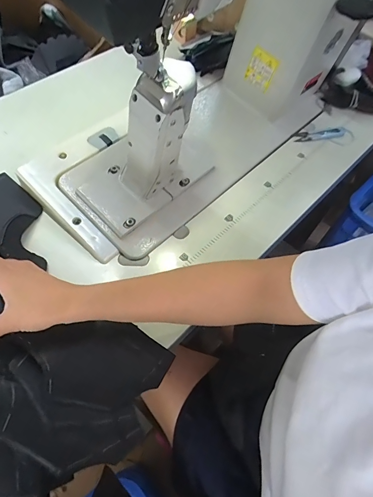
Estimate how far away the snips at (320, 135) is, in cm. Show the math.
Opposite edges: (295, 137), (345, 132)
Actual span ≈ 9.3 cm
Apparent span = √((345 - 295)² + (137 - 132)²) = 50 px
Focal length ≈ 330 px
Distance from the camera = focal length · actual span / apparent span = 330 · 9.3 / 50 = 61.4 cm
